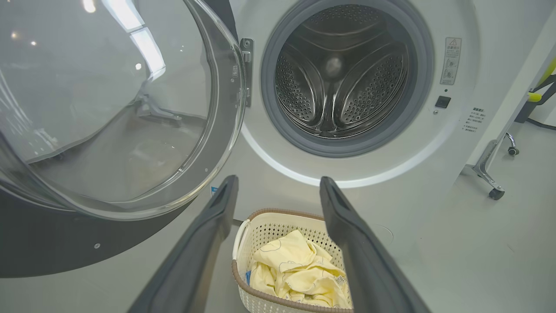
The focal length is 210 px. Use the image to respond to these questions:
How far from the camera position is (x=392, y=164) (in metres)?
0.469

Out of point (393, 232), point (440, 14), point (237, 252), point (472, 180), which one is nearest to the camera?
point (440, 14)

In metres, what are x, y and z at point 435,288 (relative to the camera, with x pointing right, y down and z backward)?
(0.418, 0.361, -0.542)

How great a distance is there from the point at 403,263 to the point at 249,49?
0.681 m

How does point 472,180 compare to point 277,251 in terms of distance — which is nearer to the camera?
point 277,251

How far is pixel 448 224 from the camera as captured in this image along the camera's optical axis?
0.755 metres

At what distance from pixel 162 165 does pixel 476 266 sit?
2.918 feet

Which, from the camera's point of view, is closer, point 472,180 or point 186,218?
point 186,218

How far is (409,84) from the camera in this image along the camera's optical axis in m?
0.392

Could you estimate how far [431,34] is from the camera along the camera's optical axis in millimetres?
347

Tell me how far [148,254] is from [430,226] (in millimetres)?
893

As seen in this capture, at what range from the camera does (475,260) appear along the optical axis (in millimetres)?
632

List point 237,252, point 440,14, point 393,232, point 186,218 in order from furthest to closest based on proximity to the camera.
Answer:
point 186,218 → point 393,232 → point 237,252 → point 440,14

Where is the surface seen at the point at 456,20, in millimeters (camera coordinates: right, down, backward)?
(290, -212, -328)

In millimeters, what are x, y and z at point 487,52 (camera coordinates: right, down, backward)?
(344, -161, -329)

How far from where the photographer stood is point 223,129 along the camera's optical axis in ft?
1.130

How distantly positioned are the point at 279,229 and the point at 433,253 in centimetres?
49.6

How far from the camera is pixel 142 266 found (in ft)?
1.688

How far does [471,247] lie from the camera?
674 mm

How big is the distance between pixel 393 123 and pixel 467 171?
102.3cm

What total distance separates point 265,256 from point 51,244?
373 mm

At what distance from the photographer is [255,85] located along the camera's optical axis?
1.471 ft
